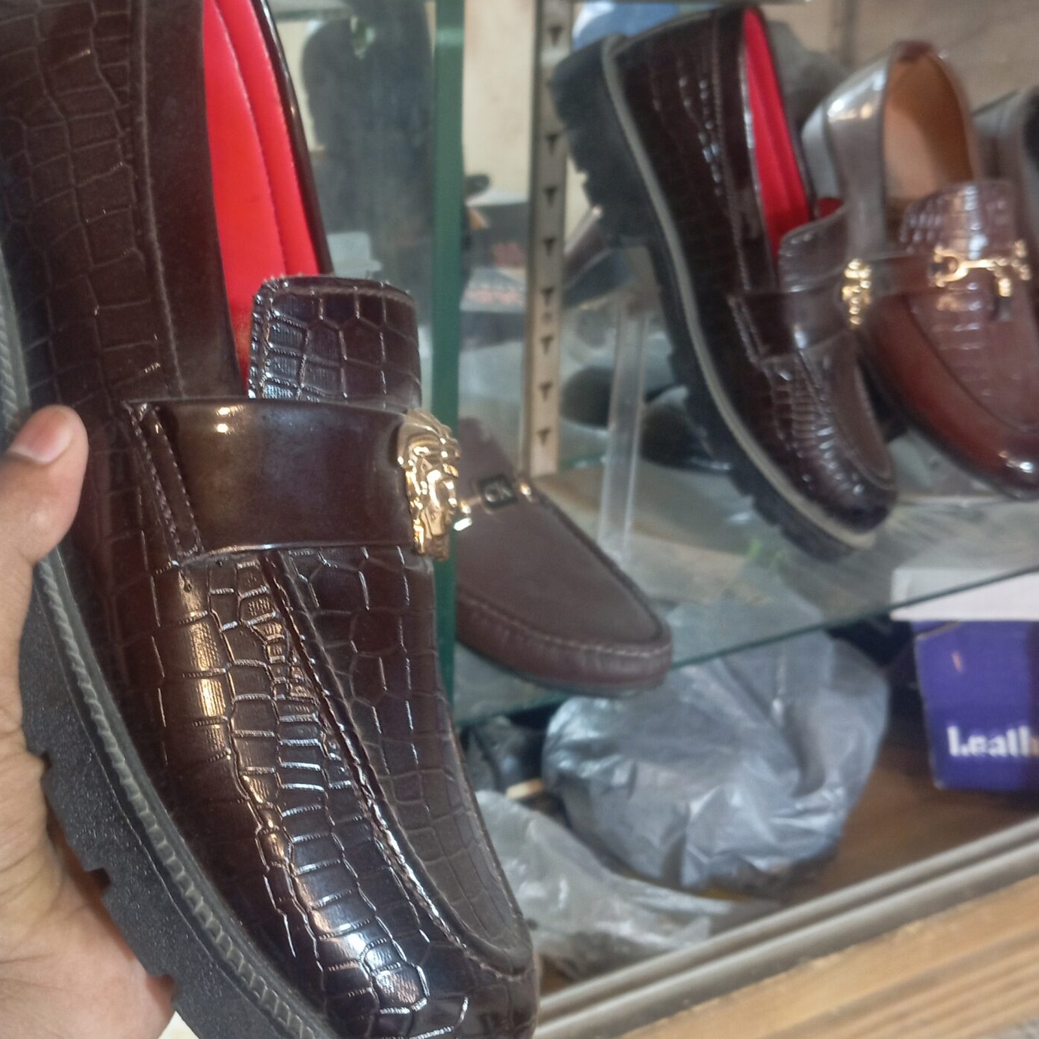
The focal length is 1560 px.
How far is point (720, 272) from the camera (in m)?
0.757
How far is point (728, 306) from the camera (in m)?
0.757
